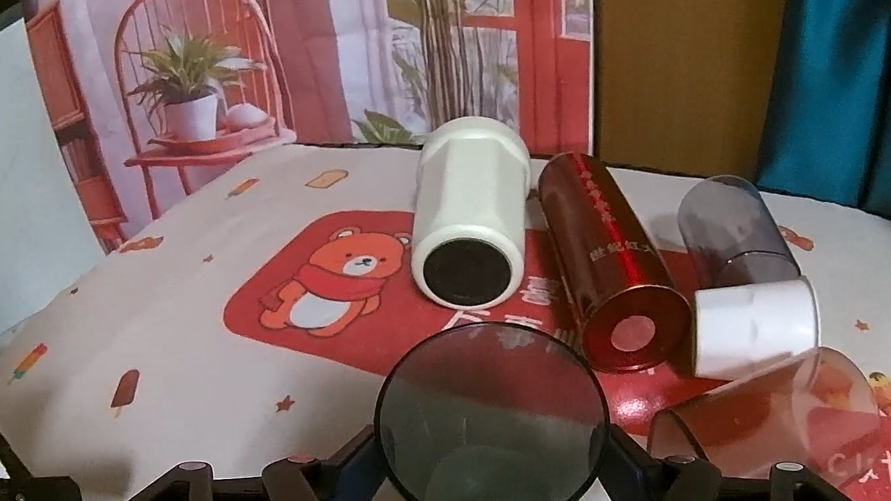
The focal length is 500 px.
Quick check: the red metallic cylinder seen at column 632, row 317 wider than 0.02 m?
yes

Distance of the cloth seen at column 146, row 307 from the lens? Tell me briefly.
Estimated at 0.355 m.

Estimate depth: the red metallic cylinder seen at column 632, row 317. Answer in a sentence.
It's about 0.259 m away.

